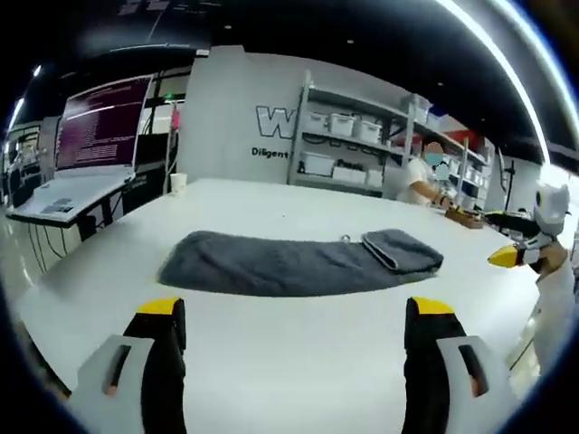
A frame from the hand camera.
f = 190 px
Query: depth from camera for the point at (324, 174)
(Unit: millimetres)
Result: 2497 mm
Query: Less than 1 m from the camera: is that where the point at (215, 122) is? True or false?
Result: False
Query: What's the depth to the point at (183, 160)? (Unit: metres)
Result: 2.411 m
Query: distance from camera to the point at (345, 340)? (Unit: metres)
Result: 0.191 m
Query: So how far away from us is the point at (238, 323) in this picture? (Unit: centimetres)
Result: 19.9 cm
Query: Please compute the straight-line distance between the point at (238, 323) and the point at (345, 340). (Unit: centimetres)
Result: 13.0 cm
